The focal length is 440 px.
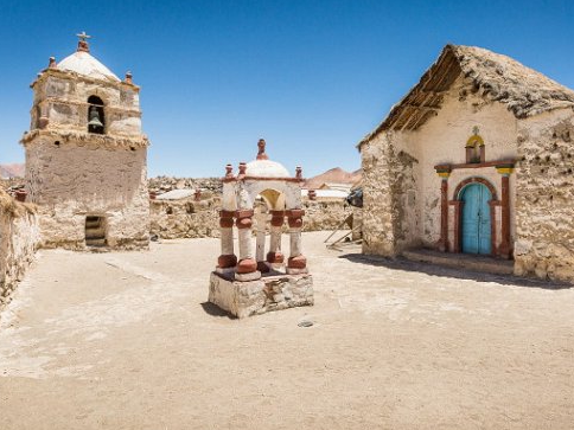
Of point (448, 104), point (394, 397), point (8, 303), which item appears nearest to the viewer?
point (394, 397)

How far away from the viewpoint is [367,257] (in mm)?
12950

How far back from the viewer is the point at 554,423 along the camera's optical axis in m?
3.30

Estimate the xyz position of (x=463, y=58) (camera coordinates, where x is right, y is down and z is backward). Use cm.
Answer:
(441, -393, -1046)

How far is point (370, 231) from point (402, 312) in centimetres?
625

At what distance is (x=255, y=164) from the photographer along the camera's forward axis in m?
7.94

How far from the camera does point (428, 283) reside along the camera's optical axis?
905 cm

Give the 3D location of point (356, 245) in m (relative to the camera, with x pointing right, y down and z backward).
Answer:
(2.67, 1.17, -16.47)

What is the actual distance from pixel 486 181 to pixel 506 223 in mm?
1233

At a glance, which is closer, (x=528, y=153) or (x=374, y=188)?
(x=528, y=153)

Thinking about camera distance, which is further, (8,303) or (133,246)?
(133,246)

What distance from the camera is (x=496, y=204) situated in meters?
10.6

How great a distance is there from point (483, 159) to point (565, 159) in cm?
266

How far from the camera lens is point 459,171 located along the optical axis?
11642 mm

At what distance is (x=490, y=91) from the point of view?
31.6 feet

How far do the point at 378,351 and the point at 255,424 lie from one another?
2.06 meters

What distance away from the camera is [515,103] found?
9180mm

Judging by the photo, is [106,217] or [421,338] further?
[106,217]

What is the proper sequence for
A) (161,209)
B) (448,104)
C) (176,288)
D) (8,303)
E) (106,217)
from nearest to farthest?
1. (8,303)
2. (176,288)
3. (448,104)
4. (106,217)
5. (161,209)

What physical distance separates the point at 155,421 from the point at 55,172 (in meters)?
13.0

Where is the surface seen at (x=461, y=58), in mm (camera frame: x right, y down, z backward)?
(4396, -3940, -10504)

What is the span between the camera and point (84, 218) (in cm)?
1541

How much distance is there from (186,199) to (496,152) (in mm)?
14622
